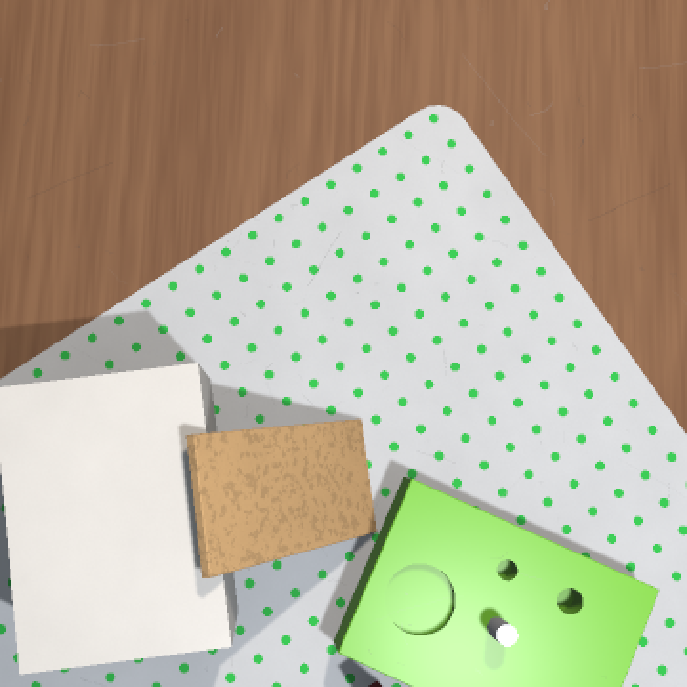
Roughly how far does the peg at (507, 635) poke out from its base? 0.7 inches
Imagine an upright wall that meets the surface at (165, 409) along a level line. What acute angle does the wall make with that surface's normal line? 0°
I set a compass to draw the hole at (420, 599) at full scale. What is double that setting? 1.3 inches
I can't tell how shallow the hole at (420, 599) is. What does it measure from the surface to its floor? 0.2 inches
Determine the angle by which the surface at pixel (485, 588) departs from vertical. 90°
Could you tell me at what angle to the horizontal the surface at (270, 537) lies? 51°
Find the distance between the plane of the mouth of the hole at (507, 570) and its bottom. 0.4 inches
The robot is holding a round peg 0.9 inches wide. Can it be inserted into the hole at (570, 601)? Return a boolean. False
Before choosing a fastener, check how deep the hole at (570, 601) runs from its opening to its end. 0.5 inches
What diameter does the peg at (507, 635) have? 0.4 inches
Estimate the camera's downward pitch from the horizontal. 82°
